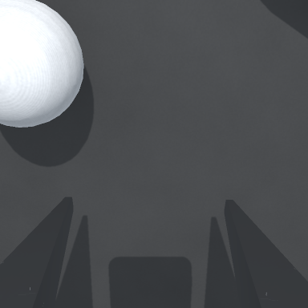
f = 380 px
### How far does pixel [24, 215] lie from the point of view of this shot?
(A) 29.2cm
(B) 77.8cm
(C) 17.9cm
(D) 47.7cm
C

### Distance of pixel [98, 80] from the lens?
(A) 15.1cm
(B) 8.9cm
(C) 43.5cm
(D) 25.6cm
A

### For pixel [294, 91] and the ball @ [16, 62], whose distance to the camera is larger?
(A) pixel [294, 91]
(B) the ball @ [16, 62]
A

